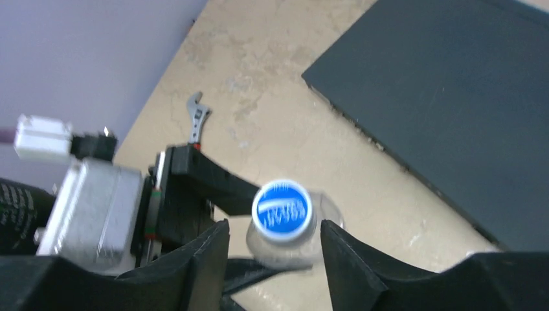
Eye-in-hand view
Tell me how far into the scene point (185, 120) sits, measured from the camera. About 647mm
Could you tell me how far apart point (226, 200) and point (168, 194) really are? About 52mm
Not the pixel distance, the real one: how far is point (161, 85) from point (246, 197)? About 610mm
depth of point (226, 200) About 218mm
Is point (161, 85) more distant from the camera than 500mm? Yes
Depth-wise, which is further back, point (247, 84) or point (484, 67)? Point (247, 84)
